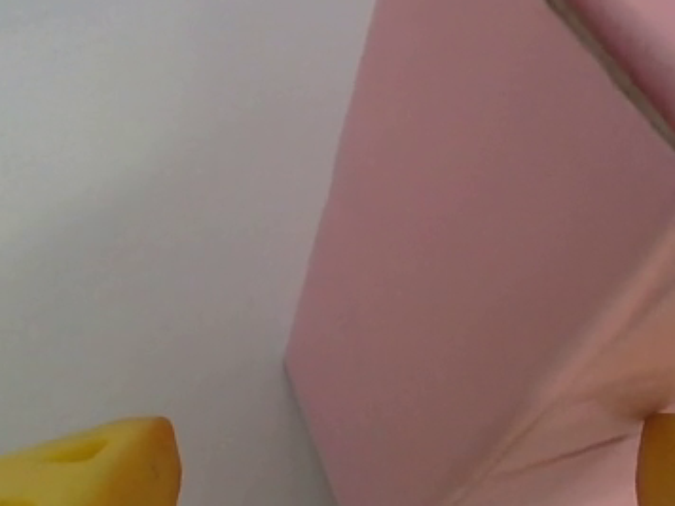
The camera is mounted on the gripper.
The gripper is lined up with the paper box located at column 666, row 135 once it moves 0.7 in to the right and 2.1 in up.
